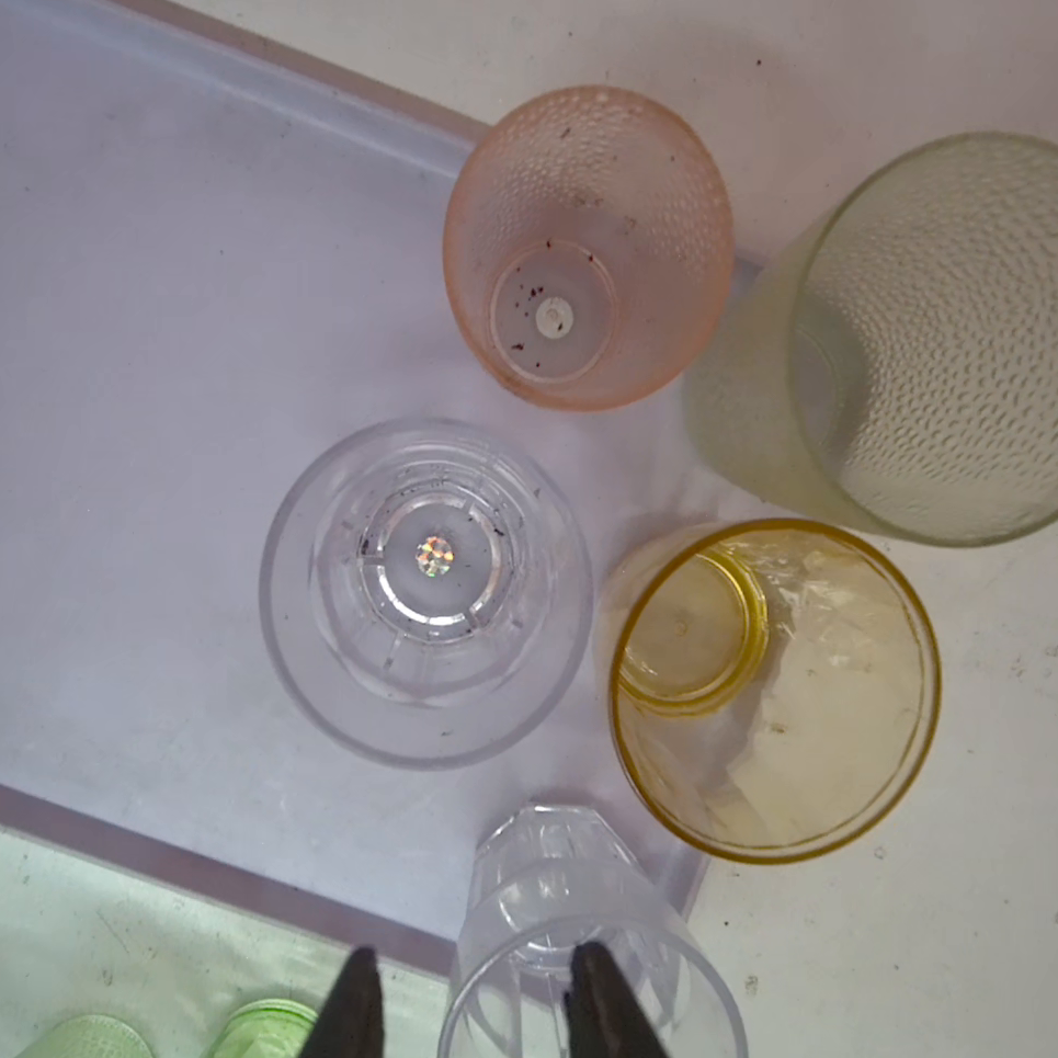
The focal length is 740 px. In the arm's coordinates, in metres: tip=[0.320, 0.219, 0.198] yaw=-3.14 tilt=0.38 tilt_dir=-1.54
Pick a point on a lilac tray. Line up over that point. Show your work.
Lilac tray: at (1, 367)
Where the gripper would land: (463, 666)
Gap right in the image ≈ -0.166 m
Gap up in the image ≈ 0.103 m
Image right, in the arm's axes = (cos(yaw), sin(yaw)) = (cos(-3.14), sin(-3.14)) = (-1.000, -0.002)
Image up, in the arm's axes = (-sin(yaw), cos(yaw)) = (0.002, -1.000)
Move = gap right × image right + gap up × image up = -0.166 × (-1.000, -0.002) + 0.103 × (0.002, -1.000) = (0.166, -0.103) m
Target = tip + move = (0.320, 0.219) + (0.166, -0.103) = (0.486, 0.116) m
Length of the move = √(0.166² + (-0.103)²) = 0.195 m
Lined up before the move (within 0.02 m)? 0.195 ≥ 0.02, so no
